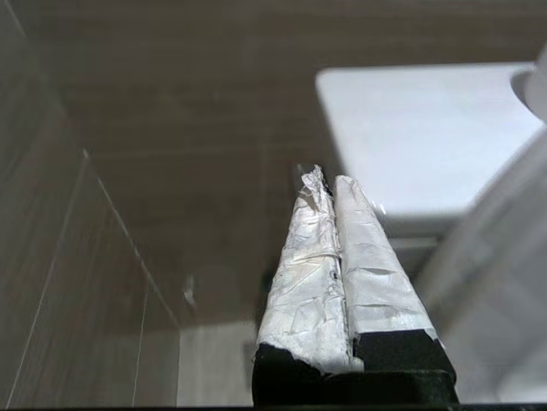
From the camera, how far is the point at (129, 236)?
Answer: The point at (129, 236) lies at roughly 59.2 cm from the camera.
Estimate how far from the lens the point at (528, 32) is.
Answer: From where the picture was taken, the point at (528, 32) is about 42.8 cm away.
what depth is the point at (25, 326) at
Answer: Relative to the camera, the point at (25, 326) sits at a depth of 35.6 cm.
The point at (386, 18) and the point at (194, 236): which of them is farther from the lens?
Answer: Looking at the point at (386, 18) and the point at (194, 236), the one further back is the point at (194, 236).
